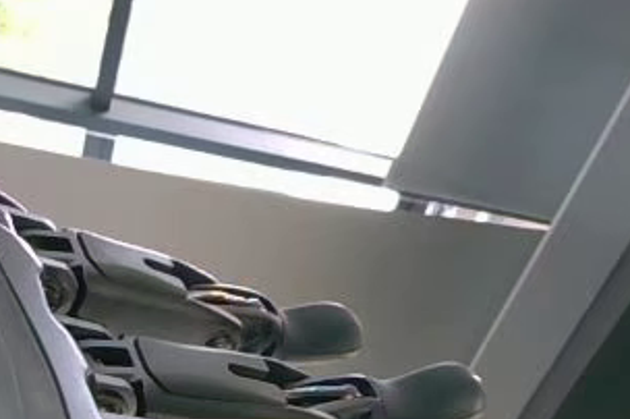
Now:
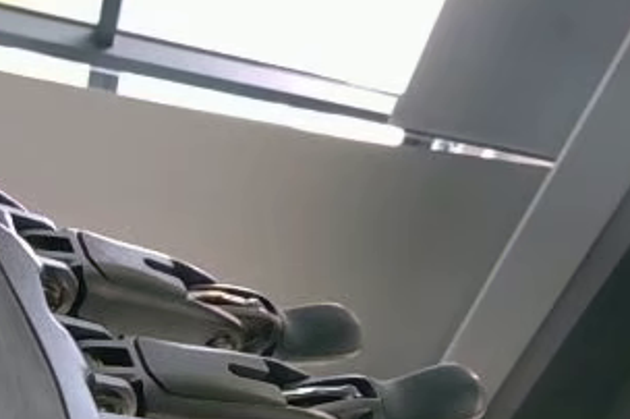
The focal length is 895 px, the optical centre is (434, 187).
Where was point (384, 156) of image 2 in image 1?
[378, 221]
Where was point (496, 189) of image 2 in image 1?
[491, 254]
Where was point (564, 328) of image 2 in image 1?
[561, 392]
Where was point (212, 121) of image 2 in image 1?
[207, 183]
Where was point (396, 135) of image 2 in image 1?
[391, 199]
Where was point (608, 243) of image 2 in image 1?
[604, 306]
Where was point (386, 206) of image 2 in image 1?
[381, 268]
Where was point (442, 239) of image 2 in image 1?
[437, 301]
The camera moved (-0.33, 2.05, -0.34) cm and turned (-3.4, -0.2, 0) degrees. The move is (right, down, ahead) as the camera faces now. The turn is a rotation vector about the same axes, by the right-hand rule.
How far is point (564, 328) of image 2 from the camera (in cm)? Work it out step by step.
Same point in image 1: (561, 392)
Lens distortion: small
Corrected for the turn = (561, 392) rotated by (3.4, 0.2, 0) degrees = (563, 337)
Parallax in y = 337 - 328 = 9 px, too small to triangulate
Depth ≈ 233.6 cm
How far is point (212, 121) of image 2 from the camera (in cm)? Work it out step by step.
Same point in image 1: (207, 183)
Lens distortion: small
Corrected for the turn = (207, 183) rotated by (3.4, 0.2, 0) degrees = (210, 130)
Parallax in y = 130 - 121 = 9 px, too small to triangulate
Depth ≈ 209.1 cm
